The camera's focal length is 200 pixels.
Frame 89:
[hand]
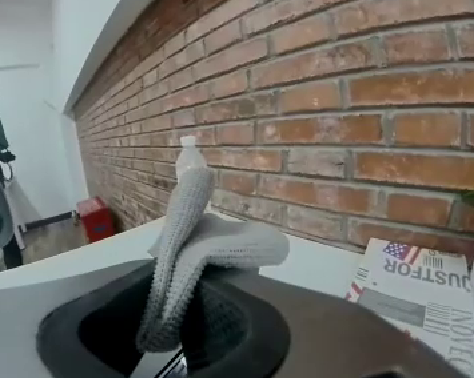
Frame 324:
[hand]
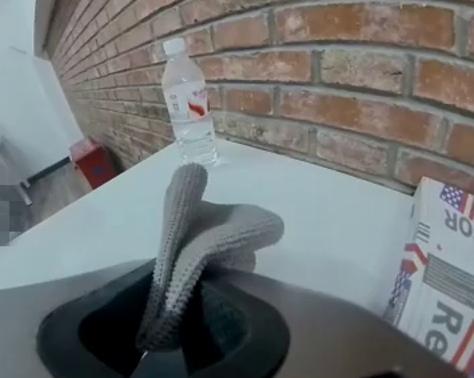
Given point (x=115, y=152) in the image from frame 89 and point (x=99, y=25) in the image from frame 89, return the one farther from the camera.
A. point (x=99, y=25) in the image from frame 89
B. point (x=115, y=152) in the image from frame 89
B
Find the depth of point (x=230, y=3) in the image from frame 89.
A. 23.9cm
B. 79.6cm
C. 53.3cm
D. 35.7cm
D
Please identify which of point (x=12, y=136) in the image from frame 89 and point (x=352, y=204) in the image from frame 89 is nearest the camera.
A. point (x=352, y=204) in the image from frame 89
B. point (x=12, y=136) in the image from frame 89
A
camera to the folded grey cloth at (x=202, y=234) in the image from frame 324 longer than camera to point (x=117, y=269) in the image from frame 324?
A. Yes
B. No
B
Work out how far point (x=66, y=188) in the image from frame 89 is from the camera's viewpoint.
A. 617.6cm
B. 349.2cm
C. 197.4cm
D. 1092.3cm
C
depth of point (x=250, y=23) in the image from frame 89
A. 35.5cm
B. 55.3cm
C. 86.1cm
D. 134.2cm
A
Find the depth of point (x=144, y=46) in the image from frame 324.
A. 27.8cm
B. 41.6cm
B
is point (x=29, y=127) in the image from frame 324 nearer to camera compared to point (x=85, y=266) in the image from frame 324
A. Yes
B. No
B
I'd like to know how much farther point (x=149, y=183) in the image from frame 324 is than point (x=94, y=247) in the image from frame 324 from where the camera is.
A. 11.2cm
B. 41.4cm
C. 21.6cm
A
